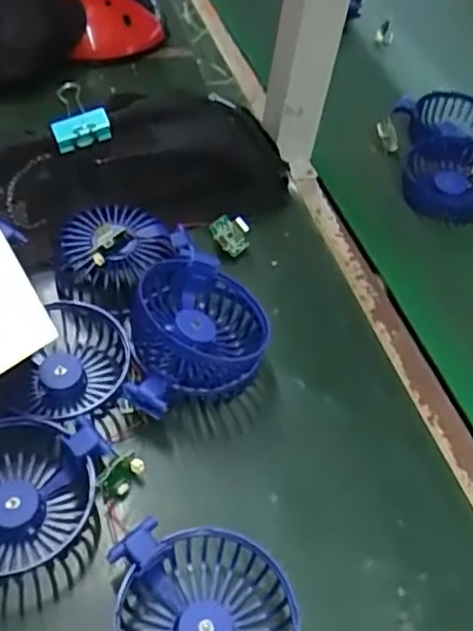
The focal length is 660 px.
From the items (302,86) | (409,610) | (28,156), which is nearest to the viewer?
(409,610)

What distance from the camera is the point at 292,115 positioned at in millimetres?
550

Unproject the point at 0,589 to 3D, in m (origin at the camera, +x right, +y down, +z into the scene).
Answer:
(-0.123, 0.143, 0.341)

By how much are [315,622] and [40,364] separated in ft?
0.75

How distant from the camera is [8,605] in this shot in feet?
1.15

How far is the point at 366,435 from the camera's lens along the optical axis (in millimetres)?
428

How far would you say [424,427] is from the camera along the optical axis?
43.7 cm

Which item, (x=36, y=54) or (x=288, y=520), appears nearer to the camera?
(x=288, y=520)

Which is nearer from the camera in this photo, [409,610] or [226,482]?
[409,610]

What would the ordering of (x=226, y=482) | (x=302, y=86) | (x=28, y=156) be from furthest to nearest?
(x=302, y=86) → (x=28, y=156) → (x=226, y=482)

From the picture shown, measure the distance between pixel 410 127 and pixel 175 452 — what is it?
426 millimetres

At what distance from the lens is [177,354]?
1.314ft

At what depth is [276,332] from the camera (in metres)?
0.48

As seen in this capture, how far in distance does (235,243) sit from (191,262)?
0.276ft

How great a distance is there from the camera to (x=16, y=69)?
2.080 ft

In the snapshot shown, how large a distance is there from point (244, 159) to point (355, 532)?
30.6 cm

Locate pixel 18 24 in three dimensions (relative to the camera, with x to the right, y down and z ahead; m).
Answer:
(-0.216, -0.288, 0.646)

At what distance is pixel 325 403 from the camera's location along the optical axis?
0.44 metres

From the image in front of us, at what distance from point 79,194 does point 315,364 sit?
0.737 feet

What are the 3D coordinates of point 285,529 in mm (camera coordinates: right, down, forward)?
(28, 125, 386)

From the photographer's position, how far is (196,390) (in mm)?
401

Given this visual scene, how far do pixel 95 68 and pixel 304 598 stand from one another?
54.9 centimetres
